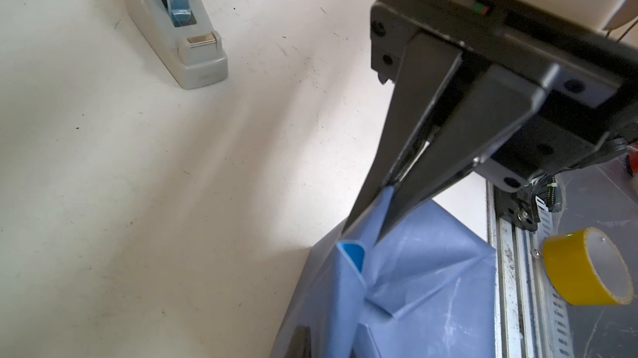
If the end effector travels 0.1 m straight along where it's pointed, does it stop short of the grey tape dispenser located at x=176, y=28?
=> yes
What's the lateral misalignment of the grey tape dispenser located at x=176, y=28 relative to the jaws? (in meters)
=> left by 0.132
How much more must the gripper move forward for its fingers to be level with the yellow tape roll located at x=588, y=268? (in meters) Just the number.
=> 0.181
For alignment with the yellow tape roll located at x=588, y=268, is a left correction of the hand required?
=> no
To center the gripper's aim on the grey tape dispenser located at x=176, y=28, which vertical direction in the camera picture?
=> up
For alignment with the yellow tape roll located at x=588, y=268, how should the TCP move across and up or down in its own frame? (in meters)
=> right by 0.334, down by 0.135
